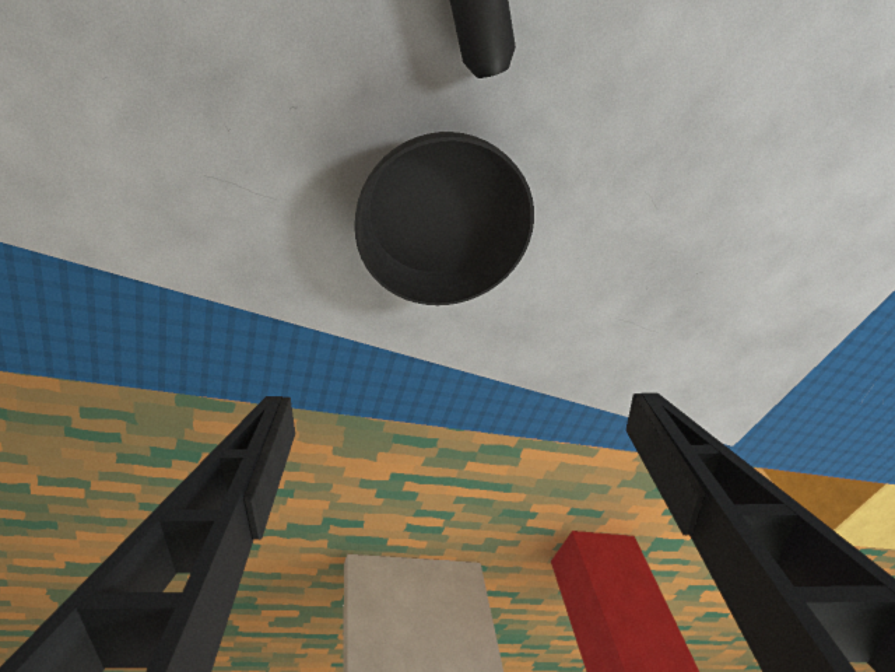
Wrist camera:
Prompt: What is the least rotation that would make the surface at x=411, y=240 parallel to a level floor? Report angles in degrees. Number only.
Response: 0

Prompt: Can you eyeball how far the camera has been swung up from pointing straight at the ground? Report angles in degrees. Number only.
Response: 37

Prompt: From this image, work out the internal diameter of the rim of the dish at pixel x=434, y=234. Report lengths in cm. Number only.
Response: 8

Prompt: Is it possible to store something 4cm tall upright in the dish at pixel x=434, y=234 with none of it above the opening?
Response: no

